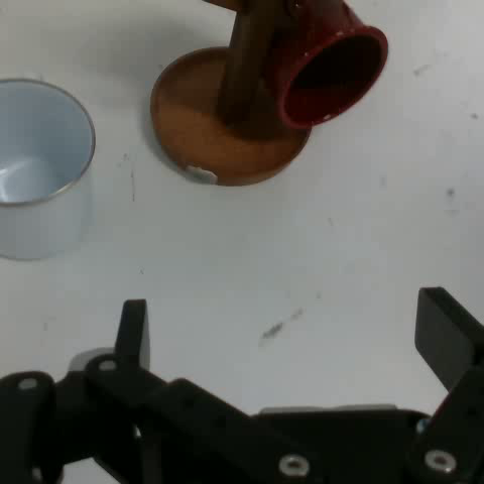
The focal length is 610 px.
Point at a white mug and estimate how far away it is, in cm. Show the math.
Pixel: (17, 166)
Opposite edges: (14, 79), (14, 258)
Size in pixels = 258 - 79 = 179 px
True size ~ 13.7 cm
Distance from the camera = focal length * true size / size in pixels = 610 * 13.7 / 179 = 46.7 cm
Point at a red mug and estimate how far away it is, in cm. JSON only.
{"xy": [329, 66], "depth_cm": 52.1}
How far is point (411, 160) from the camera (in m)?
0.586
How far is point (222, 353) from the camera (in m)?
0.474
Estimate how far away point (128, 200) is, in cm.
53.0
